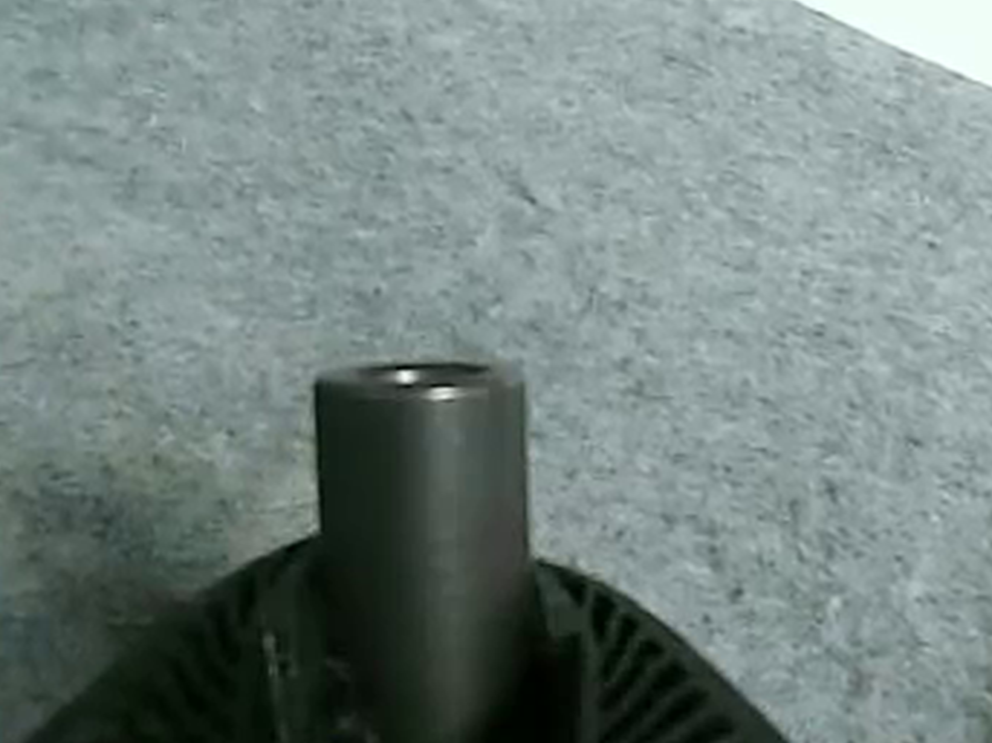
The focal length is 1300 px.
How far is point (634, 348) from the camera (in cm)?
29.3
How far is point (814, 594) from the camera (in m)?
0.254
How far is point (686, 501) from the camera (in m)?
0.263
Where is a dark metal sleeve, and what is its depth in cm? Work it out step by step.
Pixel: (423, 464)
Endpoints: (319, 581), (533, 581)
Size in pixels = 533 - 319 = 214 px
Physical size: about 2.0 cm
Depth = focal length * physical size / size in pixels = 1300 * 2.0 / 214 = 12.1 cm
